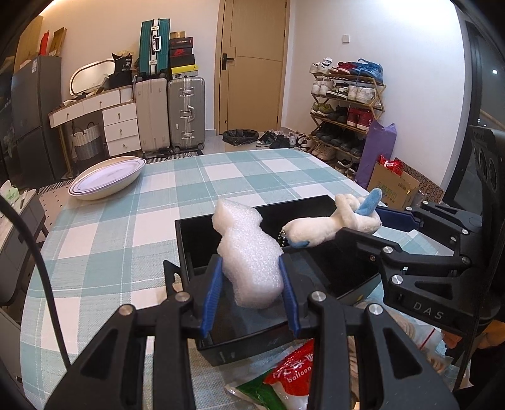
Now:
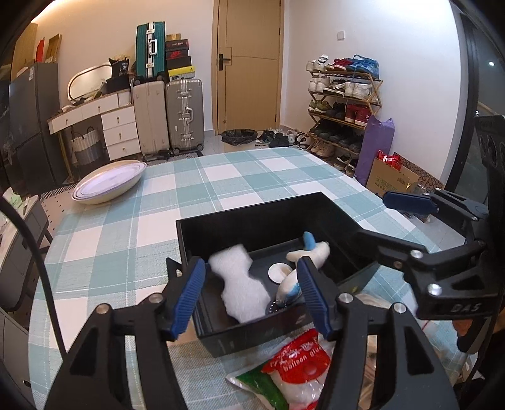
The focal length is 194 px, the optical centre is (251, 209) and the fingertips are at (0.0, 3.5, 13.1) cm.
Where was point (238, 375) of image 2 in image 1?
[238, 386]
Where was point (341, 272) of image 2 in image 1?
[342, 280]
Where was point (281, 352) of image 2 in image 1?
[284, 362]
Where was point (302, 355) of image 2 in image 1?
[307, 366]
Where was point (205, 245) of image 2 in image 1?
[204, 247]
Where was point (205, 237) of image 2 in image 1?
[205, 238]
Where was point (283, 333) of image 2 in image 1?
[286, 342]
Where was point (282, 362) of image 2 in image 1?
[285, 373]
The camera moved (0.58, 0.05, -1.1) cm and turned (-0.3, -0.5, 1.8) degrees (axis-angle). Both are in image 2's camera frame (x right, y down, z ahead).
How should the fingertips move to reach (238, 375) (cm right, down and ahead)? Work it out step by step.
In image 1: (238, 386)
Lens distortion: too large to triangulate
Depth: about 11.7 cm
Right of the camera: about -1.1 cm
Down from the camera: about 13.8 cm
From the fingertips = (right, down, depth) - fingertips = (-1.1, 13.8, 11.7) - (0.0, 3.5, 13.1) = (-1.1, 10.3, -1.4) cm
Would closing now pinch that exact spot? no
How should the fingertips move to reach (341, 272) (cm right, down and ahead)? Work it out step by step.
In image 1: (342, 280)
Lens distortion: too large to triangulate
Depth: about 21.1 cm
Right of the camera: about 11.0 cm
Down from the camera: about 7.7 cm
From the fingertips = (right, down, depth) - fingertips = (11.0, 7.7, 21.1) - (0.0, 3.5, 13.1) = (11.0, 4.2, 8.0) cm
Would closing now pinch that exact spot? no
